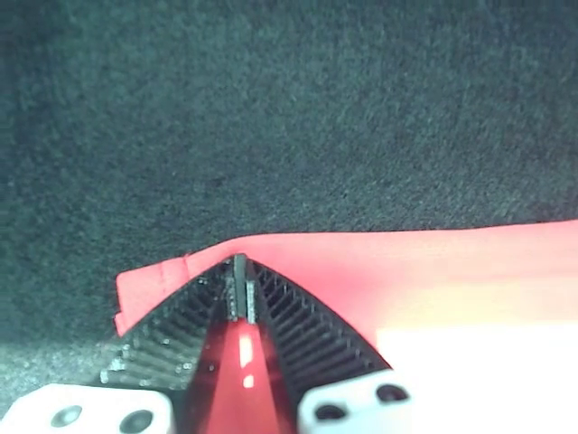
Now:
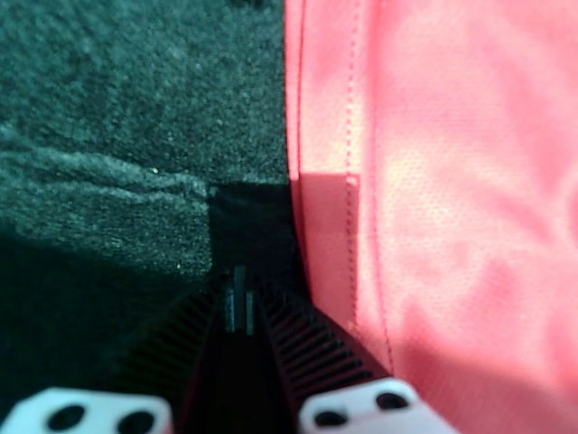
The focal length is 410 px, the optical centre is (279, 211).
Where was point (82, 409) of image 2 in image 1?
on the gripper
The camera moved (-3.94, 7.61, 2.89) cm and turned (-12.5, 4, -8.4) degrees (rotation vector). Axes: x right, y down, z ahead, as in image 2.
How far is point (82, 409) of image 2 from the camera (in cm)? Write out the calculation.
In image 1: it moves with the camera, so can't triangulate
Estimated depth ≈ 7.2 cm
